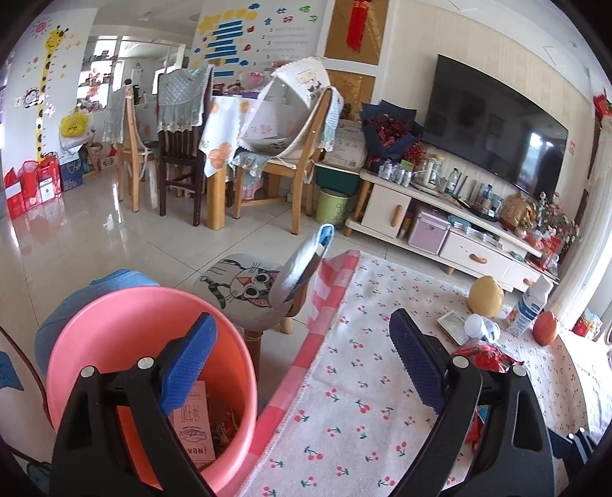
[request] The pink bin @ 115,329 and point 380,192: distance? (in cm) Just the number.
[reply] 140.6
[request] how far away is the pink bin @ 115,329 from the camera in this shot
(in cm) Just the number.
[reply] 19.5
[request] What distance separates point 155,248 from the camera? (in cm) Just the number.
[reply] 110.6
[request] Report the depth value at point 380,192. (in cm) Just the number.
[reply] 133.9
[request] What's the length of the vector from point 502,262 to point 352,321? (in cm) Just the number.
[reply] 151.5
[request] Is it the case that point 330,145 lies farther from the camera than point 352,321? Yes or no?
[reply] yes
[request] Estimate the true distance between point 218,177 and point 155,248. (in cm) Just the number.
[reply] 52.5
